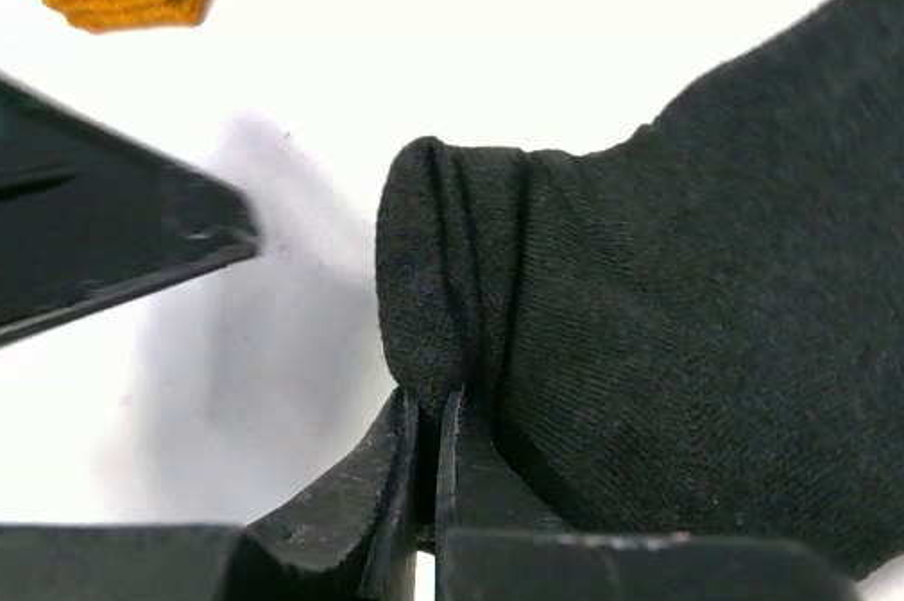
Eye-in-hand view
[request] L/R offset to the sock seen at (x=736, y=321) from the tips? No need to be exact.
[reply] Right by 56 mm.
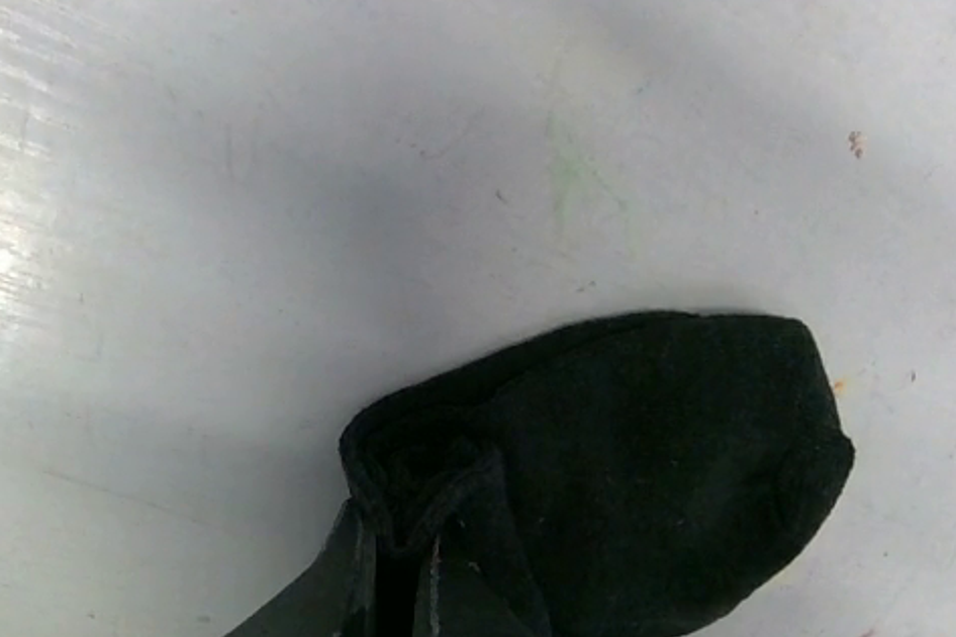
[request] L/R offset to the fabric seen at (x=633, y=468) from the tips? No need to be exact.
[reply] Right by 47 mm.
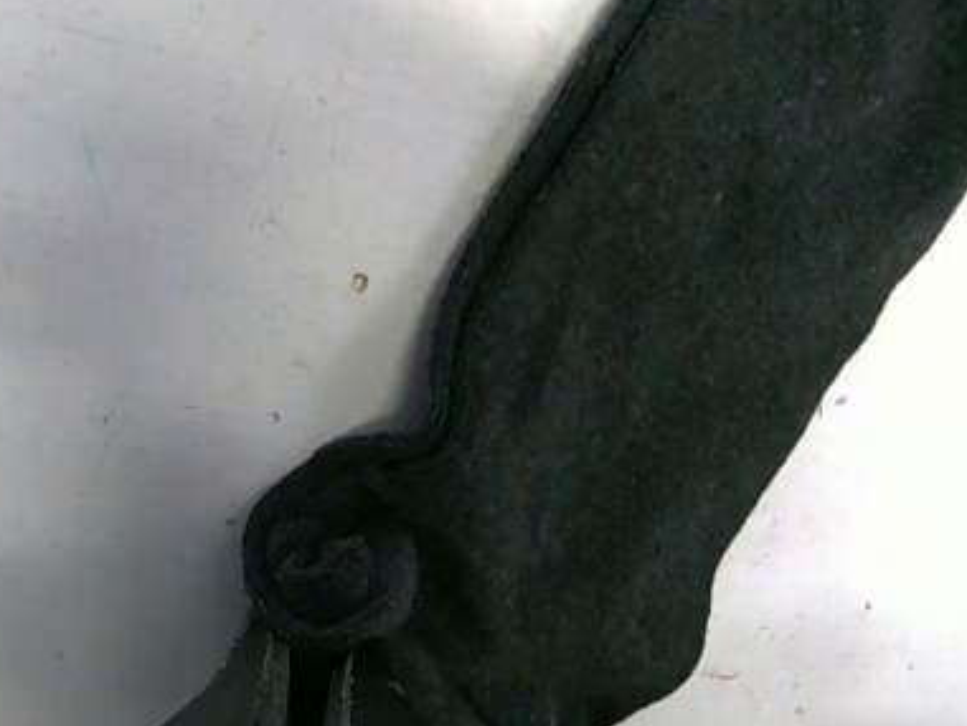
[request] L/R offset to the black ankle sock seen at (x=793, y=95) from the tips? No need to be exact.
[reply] Right by 76 mm.
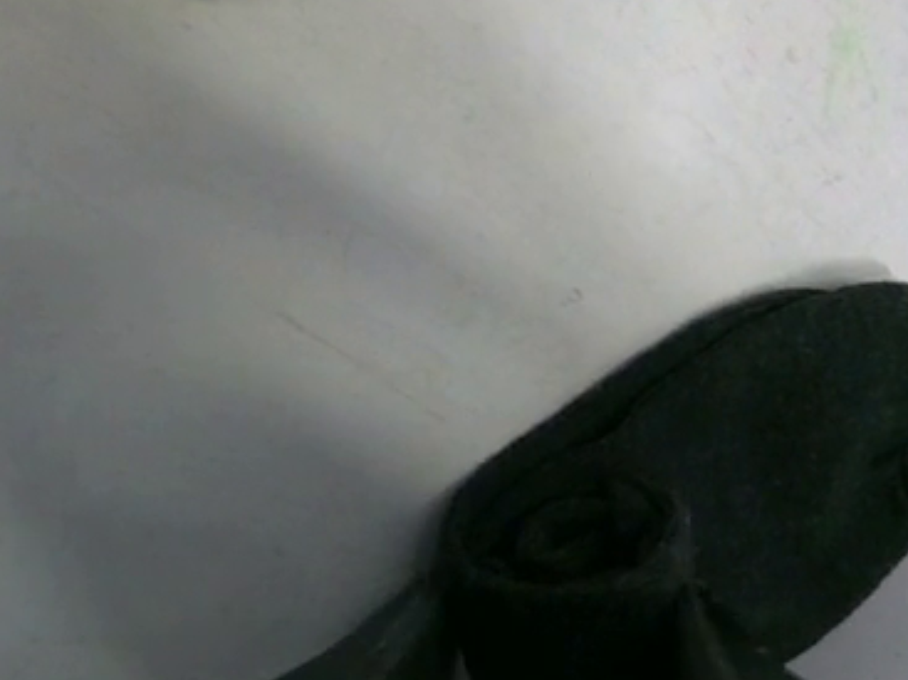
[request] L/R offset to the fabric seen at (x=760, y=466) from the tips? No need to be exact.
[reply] Right by 35 mm.
